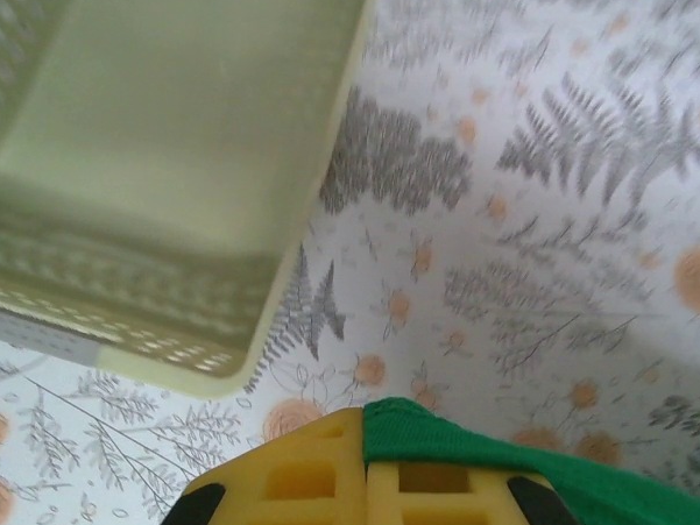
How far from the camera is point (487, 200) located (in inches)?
11.95

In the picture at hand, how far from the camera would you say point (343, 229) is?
0.962 feet

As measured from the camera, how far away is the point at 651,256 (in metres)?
0.305

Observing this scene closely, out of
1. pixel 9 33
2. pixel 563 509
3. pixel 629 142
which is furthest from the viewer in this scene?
pixel 629 142

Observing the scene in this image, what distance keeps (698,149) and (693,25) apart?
0.332ft

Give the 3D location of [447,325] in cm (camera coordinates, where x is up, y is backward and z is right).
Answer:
(-4.0, -28.8, 6.2)

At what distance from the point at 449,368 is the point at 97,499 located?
21.8cm

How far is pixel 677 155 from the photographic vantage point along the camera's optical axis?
0.320 m

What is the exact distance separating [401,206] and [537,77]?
142 mm

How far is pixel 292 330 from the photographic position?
0.281m

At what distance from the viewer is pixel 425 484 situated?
73 mm

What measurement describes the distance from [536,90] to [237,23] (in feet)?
0.702

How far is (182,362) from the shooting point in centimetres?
20.2

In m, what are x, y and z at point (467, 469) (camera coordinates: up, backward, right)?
(-0.032, -0.068, 0.018)

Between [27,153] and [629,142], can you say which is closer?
[27,153]

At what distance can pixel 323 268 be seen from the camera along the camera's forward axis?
11.34 inches

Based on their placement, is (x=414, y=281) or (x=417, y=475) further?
(x=414, y=281)

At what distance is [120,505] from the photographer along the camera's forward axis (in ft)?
0.843

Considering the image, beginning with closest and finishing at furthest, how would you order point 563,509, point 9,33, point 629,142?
point 563,509 → point 9,33 → point 629,142

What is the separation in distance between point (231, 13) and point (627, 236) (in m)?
0.312

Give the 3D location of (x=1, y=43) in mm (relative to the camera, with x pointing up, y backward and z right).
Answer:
(129, -268, -205)

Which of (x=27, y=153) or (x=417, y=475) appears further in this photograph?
(x=27, y=153)

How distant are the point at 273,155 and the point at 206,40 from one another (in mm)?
93
